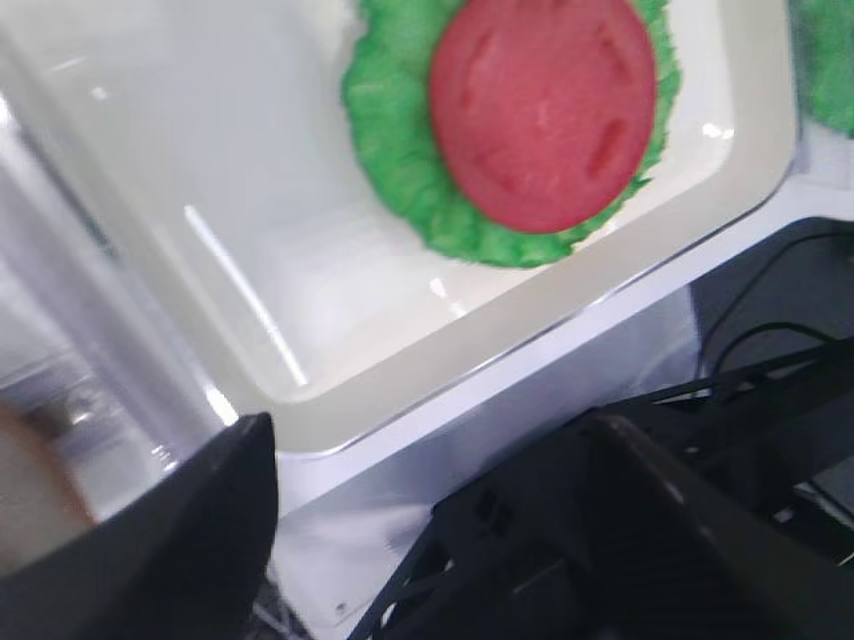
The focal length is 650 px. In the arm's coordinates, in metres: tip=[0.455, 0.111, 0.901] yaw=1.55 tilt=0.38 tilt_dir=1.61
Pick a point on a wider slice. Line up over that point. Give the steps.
Wider slice: at (543, 83)
Going straight down, the gripper lands at: (297, 258)
Gap right in the image ≈ 0.070 m
Gap up in the image ≈ 0.058 m
Image right, in the arm's axes = (cos(yaw), sin(yaw)) = (cos(1.55), sin(1.55)) = (0.021, 1.000)
Image up, in the arm's axes = (-sin(yaw), cos(yaw)) = (-1.000, 0.021)
Move = gap right × image right + gap up × image up = 0.070 × (0.021, 1.000) + 0.058 × (-1.000, 0.021) = (-0.057, 0.071) m
New position = tip + move = (0.455, 0.111) + (-0.057, 0.071) = (0.398, 0.182) m
Length of the move = √((-0.057)² + 0.071²) = 0.091 m
Lined up before the move (within 0.02 m)? 0.091 ≥ 0.02, so no
